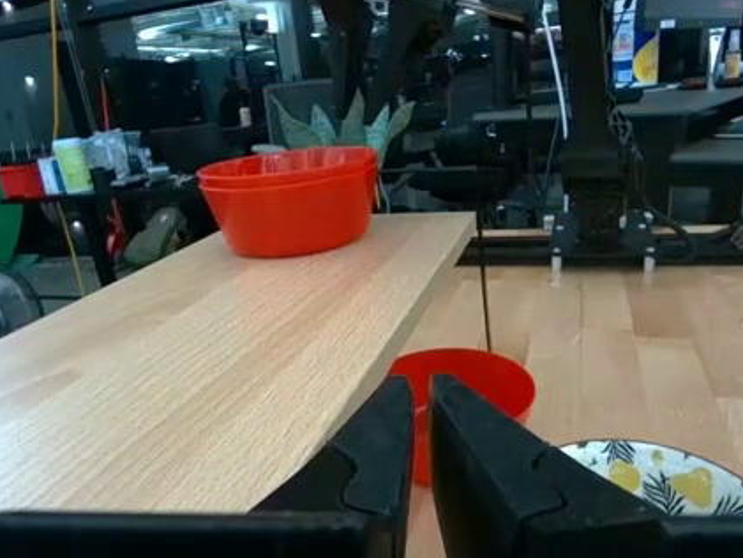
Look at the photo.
Is the patterned bowl at <683, 482> positioned to the left or right of the gripper in this frame?

Right, I think.

Distance between end-effector fingertips and the red bowl at <286, 219>?

26.4 centimetres away.

How far should I advance the hand so its fingertips are level with the patterned bowl at <683, 482>?

14.2 centimetres forward.

